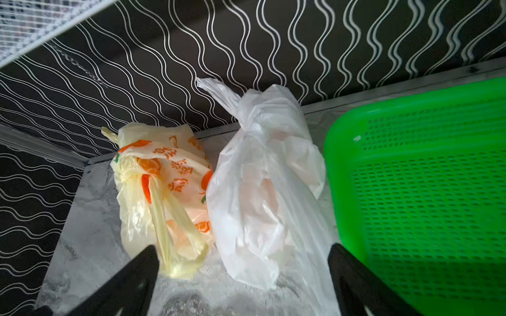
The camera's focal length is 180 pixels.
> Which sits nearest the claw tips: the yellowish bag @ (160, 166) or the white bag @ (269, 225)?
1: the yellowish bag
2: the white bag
2
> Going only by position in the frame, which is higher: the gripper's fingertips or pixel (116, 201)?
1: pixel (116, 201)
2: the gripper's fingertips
1
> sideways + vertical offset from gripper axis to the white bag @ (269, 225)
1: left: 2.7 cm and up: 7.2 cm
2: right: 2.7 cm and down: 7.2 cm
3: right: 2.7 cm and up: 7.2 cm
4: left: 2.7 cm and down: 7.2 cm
2
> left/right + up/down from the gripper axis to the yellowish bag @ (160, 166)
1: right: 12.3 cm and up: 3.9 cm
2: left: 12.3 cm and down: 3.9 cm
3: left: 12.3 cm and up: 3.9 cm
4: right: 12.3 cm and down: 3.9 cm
2
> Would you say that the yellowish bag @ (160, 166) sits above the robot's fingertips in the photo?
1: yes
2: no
1
